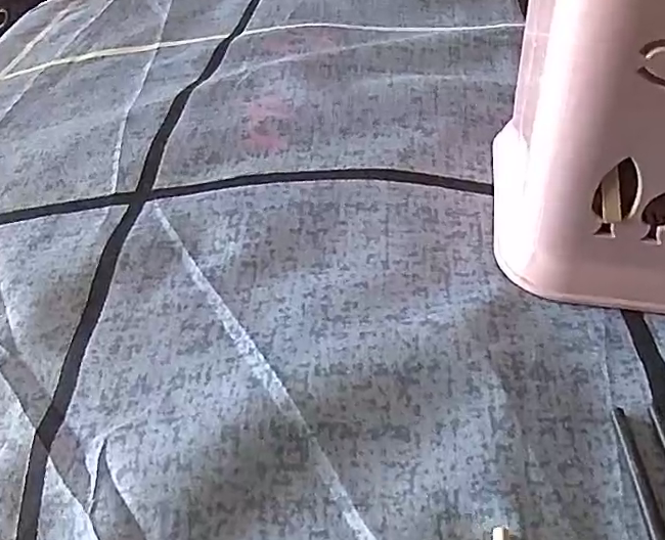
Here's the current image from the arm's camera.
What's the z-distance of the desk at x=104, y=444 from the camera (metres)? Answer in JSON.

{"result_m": 0.149}

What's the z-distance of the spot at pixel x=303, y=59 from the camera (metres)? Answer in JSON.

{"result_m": 0.295}

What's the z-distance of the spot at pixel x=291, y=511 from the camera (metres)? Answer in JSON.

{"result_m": 0.132}

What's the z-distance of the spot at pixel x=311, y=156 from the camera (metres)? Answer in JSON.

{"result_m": 0.231}

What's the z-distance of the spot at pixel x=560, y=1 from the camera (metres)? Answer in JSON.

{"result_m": 0.133}

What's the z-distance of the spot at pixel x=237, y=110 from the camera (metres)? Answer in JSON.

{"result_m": 0.261}

